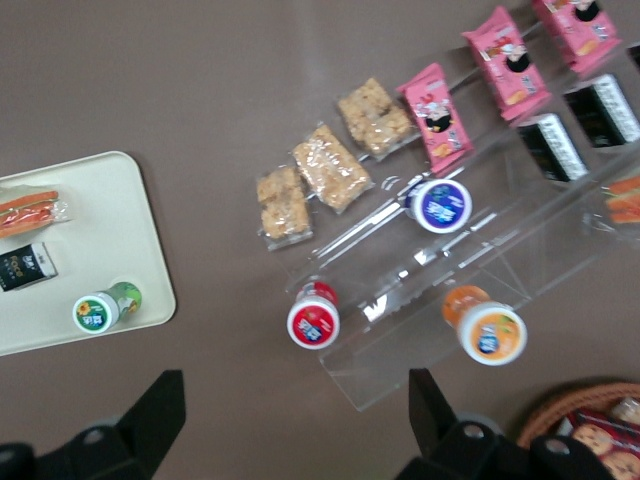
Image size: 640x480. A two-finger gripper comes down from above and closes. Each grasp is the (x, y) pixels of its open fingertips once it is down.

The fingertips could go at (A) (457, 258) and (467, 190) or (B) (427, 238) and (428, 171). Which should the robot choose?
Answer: B

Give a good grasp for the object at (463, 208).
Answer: [[426, 239], [443, 170]]

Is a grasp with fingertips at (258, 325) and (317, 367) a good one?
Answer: No

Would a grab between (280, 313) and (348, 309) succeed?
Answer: Yes

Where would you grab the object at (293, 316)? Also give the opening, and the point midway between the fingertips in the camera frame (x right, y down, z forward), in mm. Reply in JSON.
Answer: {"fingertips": [[282, 309], [348, 322]], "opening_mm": 77, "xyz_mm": [-10, 85, 437]}

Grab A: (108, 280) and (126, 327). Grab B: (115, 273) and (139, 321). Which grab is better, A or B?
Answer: A

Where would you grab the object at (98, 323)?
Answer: [[91, 285], [119, 330]]

